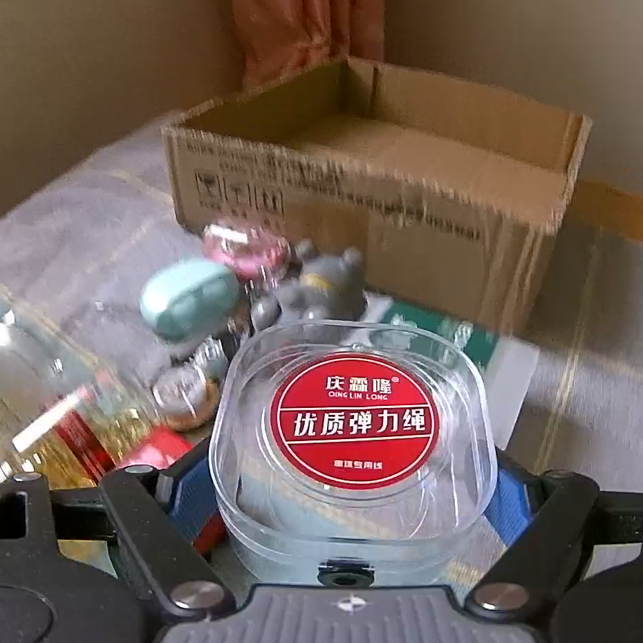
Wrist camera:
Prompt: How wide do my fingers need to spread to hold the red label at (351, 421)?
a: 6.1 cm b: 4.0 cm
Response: b

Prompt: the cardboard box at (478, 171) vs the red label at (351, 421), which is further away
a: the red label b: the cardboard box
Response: b

